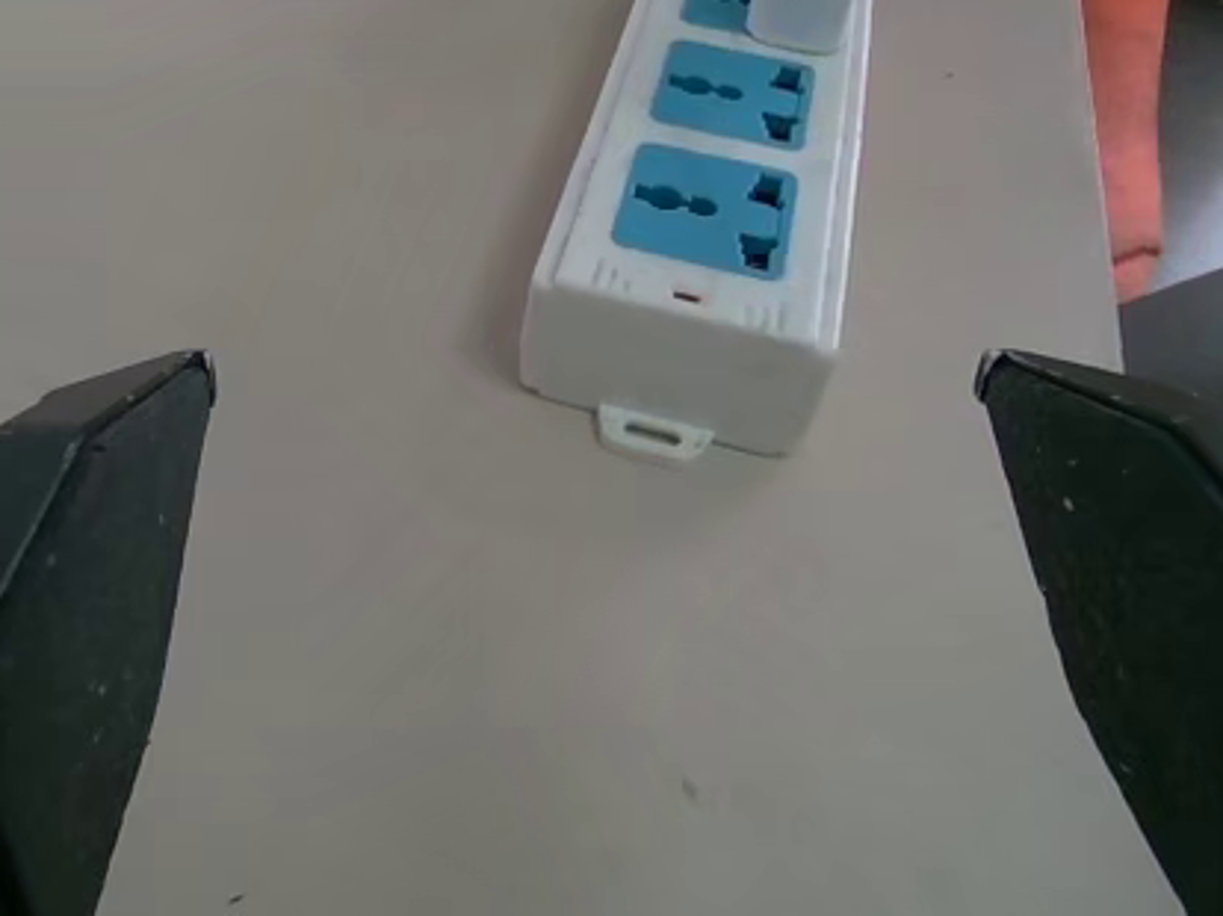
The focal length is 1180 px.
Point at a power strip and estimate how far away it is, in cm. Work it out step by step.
Pixel: (683, 308)
Opposite edges: (585, 137), (852, 223)
Apparent span = sqrt((852 - 585)^2 + (223 - 137)^2) = 281 px
Real span: about 5.3 cm
Distance = focal length * real span / apparent span = 1180 * 5.3 / 281 = 22.3 cm
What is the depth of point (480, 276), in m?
0.243
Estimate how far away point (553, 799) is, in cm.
17.1
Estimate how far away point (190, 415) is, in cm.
9.6
